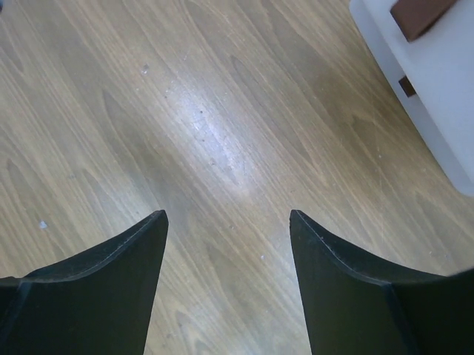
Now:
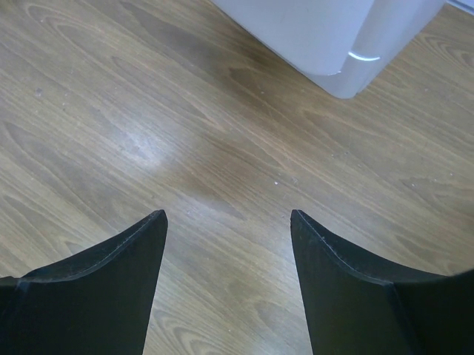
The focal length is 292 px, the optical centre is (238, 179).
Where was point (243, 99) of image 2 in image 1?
[356, 156]
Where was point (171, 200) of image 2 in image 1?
[248, 237]
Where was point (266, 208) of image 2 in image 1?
hidden
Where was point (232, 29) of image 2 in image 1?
[370, 71]
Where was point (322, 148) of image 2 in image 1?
[422, 241]
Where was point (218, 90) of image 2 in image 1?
[333, 136]
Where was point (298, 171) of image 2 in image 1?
[388, 255]
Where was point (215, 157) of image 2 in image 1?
[307, 209]
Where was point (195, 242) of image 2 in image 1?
[258, 289]
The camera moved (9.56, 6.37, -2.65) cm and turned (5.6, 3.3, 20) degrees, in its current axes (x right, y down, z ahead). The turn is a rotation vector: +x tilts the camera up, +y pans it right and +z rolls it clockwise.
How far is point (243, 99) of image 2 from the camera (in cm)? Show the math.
Match in image 1: (356, 156)
Lens distortion: small
Without the rotation = (356, 156) rotated by (-5.6, -3.3, -20) degrees = (327, 149)
Disparity in x = 327 - 243 = 84 px
Pixels from centre = 327 - 238 = 89 px
Depth = (focal length * move right - pixels from centre * move ahead) / disparity = (292 * 9.56 - 89 * (-2.65)) / 84 = (2791.52 - (-235.85)) / 84 = 3027.37 / 84 = 36.0 cm
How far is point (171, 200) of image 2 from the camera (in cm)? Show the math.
Match in image 1: (248, 237)
Lens distortion: small
Without the rotation = (248, 237) rotated by (-5.6, -3.3, -20) degrees = (256, 262)
Disparity in x = 256 - 171 = 85 px
Pixels from centre = 256 - 238 = 18 px
Depth = (focal length * move right - pixels from centre * move ahead) / disparity = (292 * 9.56 - 18 * (-2.65)) / 85 = (2791.52 - (-47.7)) / 85 = 2839.22 / 85 = 33.4 cm
